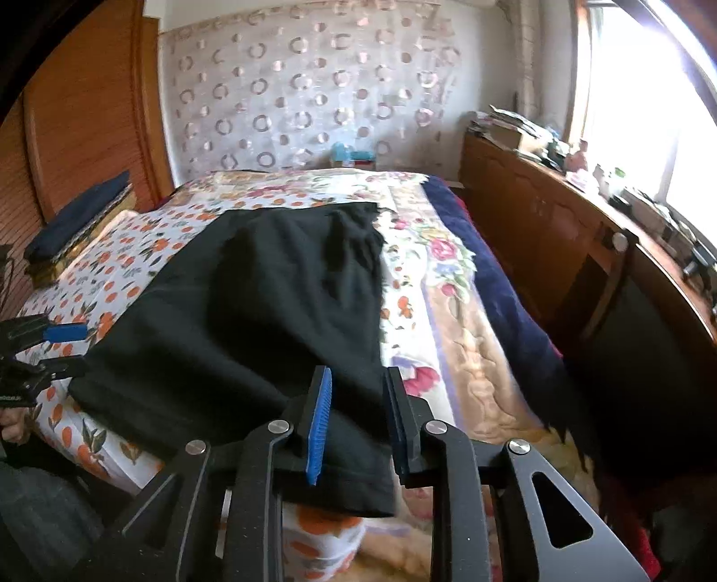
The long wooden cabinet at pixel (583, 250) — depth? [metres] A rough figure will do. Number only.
0.8

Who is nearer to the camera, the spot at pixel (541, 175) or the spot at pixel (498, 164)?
spot at pixel (541, 175)

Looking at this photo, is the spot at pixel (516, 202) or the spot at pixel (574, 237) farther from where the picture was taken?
spot at pixel (516, 202)

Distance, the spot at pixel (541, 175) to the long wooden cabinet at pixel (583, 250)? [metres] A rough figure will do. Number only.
0.4

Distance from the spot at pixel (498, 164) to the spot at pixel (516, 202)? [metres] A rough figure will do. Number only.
0.3

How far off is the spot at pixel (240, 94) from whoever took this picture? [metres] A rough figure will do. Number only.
1.4

